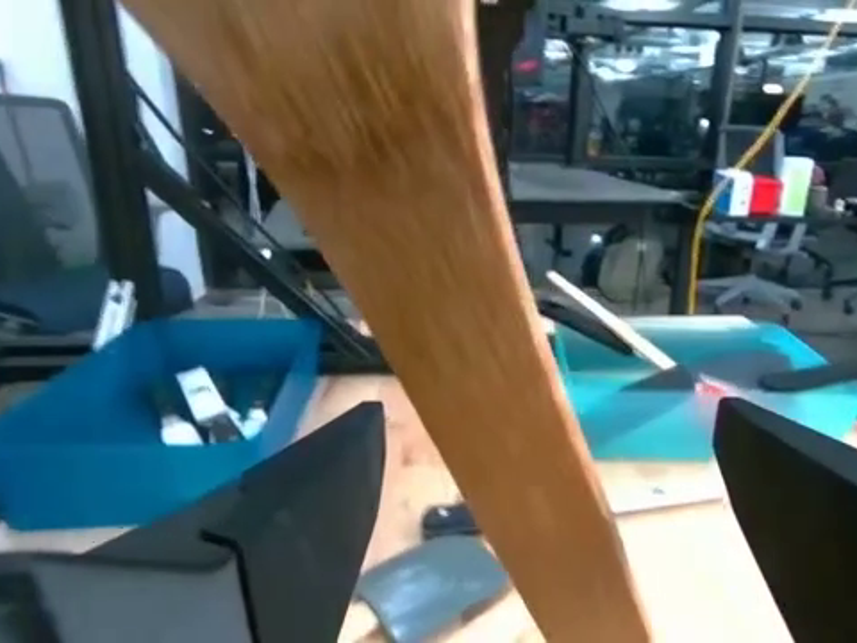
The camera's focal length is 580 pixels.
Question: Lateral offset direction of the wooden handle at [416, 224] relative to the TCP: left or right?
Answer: left

